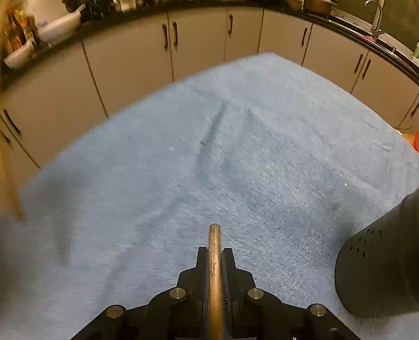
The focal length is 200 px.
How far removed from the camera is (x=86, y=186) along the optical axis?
0.157m

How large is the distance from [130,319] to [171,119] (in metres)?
0.187

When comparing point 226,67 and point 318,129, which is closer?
point 318,129

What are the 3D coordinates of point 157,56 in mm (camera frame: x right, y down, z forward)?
(-243, -548, 829)

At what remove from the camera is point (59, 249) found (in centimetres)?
12.1

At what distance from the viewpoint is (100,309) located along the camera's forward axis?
98mm

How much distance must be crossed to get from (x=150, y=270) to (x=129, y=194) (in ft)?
0.210

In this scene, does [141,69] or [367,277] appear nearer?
[367,277]

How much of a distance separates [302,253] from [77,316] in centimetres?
17.2

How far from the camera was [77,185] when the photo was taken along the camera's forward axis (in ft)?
0.516

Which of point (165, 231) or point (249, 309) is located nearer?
point (249, 309)

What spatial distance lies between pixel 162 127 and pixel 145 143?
0.086 feet

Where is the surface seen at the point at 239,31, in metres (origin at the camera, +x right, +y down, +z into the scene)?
(0.182, -0.895, 1.058)

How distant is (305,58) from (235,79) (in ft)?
3.868

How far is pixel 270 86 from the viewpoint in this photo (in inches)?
10.38

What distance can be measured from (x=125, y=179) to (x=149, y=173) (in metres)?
0.021

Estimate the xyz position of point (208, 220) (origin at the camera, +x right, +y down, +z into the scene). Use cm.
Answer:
(-0.1, 3.6, 14.1)

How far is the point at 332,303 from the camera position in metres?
0.101

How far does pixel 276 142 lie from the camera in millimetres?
192

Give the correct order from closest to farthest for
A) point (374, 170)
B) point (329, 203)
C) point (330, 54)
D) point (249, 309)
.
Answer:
point (249, 309) < point (329, 203) < point (374, 170) < point (330, 54)

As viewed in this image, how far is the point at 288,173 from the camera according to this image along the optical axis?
0.554 feet

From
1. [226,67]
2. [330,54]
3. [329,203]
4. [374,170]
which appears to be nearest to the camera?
[329,203]

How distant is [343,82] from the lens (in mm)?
975
